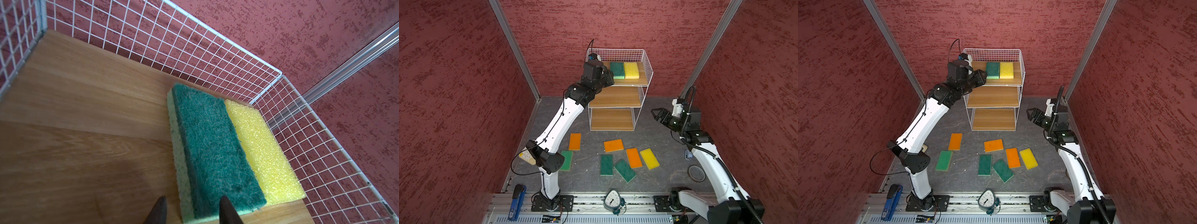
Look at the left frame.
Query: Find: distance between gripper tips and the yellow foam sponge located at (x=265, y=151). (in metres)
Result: 0.116 m
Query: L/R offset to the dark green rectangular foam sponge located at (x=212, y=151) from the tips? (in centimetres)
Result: right 1.8 cm
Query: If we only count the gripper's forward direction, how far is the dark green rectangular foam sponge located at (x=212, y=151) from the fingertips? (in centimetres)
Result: 4.3 cm
